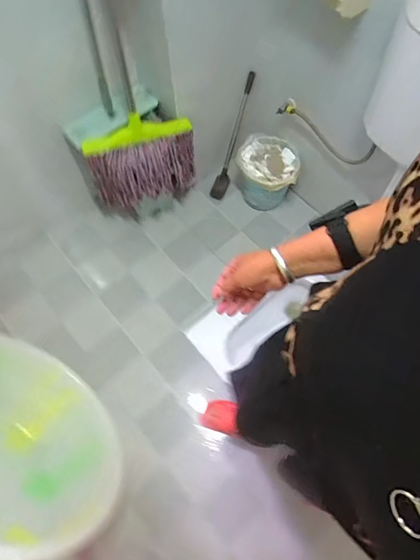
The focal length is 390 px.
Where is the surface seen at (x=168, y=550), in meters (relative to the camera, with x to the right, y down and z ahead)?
(-0.119, 0.781, 1.209)

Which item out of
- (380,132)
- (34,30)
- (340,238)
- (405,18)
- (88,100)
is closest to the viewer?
(340,238)

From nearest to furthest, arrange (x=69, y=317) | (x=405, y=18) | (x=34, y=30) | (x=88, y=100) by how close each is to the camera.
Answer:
(x=405, y=18), (x=34, y=30), (x=88, y=100), (x=69, y=317)

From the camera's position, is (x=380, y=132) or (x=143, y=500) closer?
(x=380, y=132)

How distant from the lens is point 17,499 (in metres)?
1.192

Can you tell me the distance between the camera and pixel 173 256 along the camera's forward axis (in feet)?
5.311

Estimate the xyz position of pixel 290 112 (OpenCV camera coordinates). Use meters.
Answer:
(0.305, -0.635, 1.407)

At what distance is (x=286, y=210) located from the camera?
1.724 meters

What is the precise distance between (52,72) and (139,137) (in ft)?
1.131

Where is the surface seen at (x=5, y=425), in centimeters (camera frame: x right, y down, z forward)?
(-62.2, 43.8, 125.7)

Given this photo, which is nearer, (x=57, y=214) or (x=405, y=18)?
(x=405, y=18)

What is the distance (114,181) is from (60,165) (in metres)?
0.279

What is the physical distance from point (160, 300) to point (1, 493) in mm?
760

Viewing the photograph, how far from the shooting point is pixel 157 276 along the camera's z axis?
160.2 centimetres

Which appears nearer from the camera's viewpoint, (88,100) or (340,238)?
(340,238)

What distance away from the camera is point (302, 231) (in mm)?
1743

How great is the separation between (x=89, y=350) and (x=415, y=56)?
136.0 centimetres

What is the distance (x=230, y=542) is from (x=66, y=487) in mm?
520

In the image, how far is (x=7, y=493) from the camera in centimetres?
118.6

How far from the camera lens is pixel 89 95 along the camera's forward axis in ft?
4.329

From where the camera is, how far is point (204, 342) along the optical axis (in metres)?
1.467

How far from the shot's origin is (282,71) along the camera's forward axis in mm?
1326

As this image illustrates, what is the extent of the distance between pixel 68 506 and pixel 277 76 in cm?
157.7
